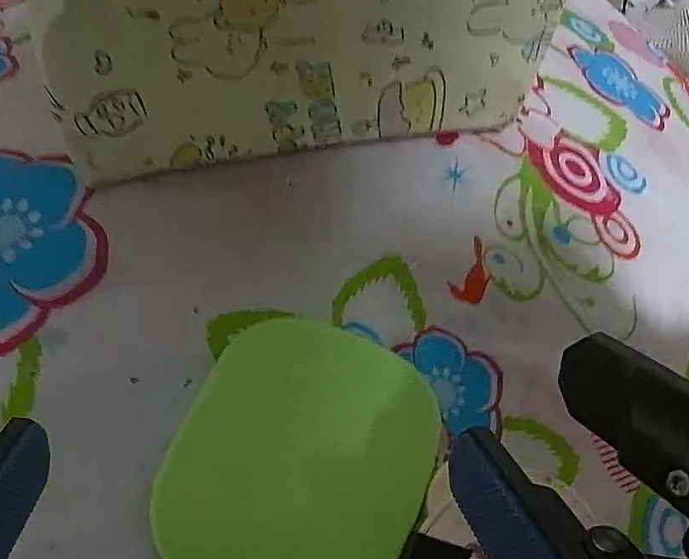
| camera depth of the spot at pixel 549,547 (metres) | 0.073 |
| how much farther the spot at pixel 580,209 is than the spot at pixel 347,217 (metres) | 0.032 |
| depth gap the spot at pixel 418,164 vs the spot at pixel 70,58 (metres) | 0.096 |
| camera-to-spot at pixel 197,32 distance (metres) | 0.140 |
| the spot at pixel 580,209–the spot at pixel 70,58 distance (metres) | 0.223 |
| camera-to-spot at pixel 380,518 distance (metres) | 0.138 |
